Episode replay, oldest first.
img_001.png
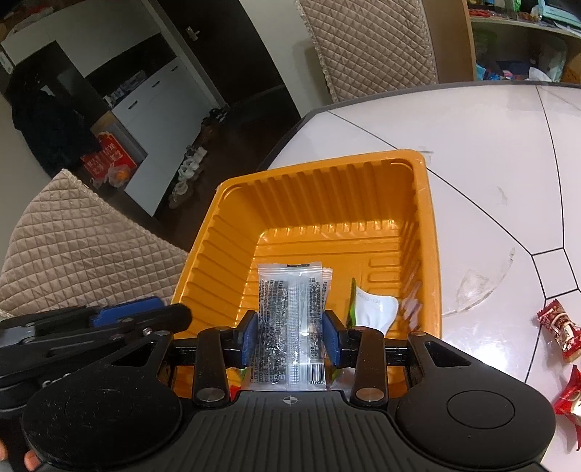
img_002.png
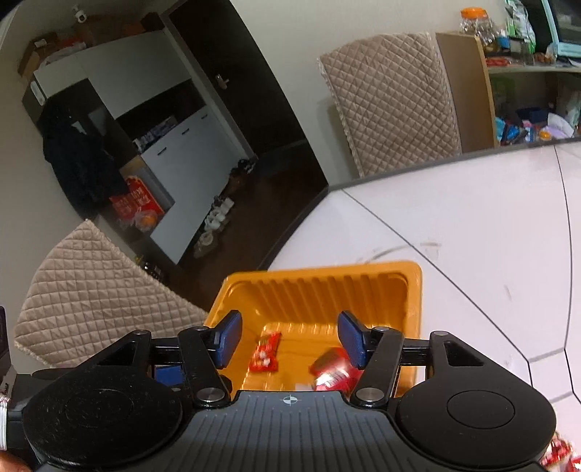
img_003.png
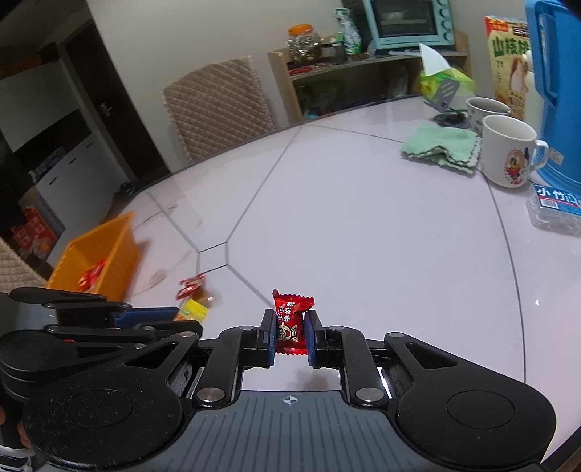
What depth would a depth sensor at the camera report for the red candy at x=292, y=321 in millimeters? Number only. 139
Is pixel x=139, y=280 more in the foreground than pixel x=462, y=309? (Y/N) N
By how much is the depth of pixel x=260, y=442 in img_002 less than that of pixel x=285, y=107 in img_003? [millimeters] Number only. 1243
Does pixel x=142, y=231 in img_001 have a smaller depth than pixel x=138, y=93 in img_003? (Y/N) Y
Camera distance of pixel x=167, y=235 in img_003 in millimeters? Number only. 437
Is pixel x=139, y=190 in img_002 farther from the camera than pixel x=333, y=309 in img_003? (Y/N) Y
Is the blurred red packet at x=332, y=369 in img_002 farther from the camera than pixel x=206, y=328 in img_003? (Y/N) N
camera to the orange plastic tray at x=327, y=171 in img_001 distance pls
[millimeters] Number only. 243
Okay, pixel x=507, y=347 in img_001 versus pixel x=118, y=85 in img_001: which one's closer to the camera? pixel x=507, y=347 in img_001
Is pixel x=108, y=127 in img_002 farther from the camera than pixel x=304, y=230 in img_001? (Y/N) Y
